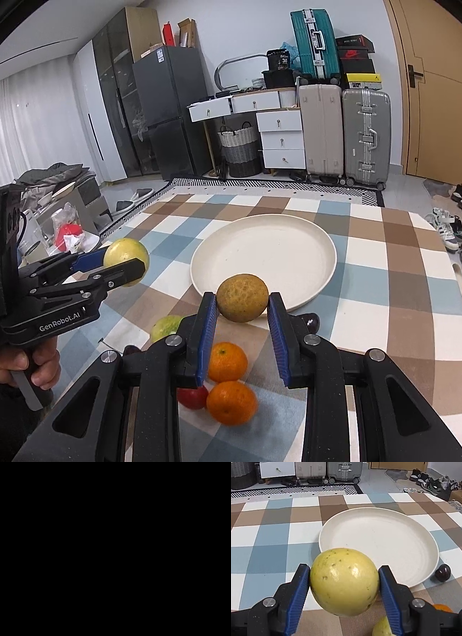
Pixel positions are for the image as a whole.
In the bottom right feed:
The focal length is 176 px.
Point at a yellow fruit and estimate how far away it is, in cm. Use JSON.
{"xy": [344, 581], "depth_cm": 9.8}
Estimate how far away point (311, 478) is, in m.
1.68
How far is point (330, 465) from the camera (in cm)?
163.2
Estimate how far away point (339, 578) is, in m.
0.10
